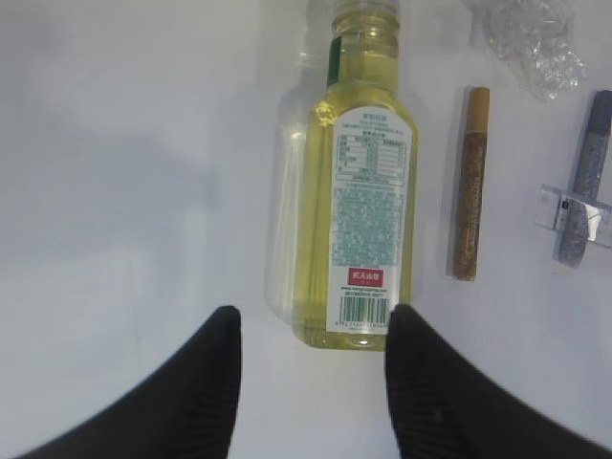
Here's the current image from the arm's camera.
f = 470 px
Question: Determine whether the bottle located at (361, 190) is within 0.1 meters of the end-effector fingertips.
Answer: no

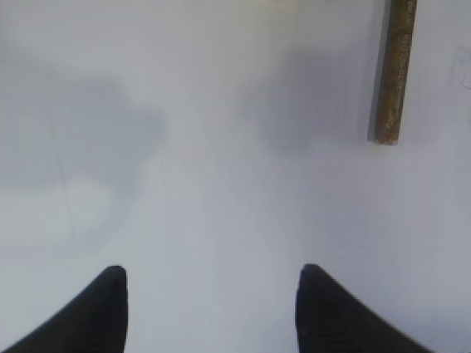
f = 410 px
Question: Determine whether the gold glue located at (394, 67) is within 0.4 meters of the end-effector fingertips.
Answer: yes

